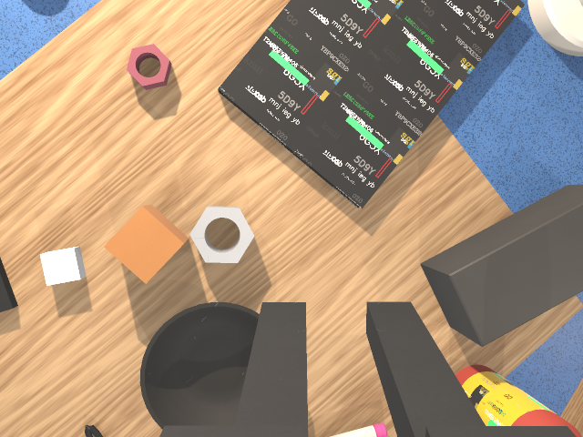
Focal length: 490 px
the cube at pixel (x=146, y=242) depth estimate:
0.316 meters
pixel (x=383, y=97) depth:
0.354 meters
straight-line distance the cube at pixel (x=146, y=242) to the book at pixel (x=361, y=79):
0.188 meters
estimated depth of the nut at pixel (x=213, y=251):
0.337 meters
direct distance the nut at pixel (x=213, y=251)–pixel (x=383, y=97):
0.164 meters
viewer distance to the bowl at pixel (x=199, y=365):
0.357 meters
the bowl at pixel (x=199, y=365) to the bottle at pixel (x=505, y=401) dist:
0.213 meters
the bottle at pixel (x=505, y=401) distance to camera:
0.328 meters
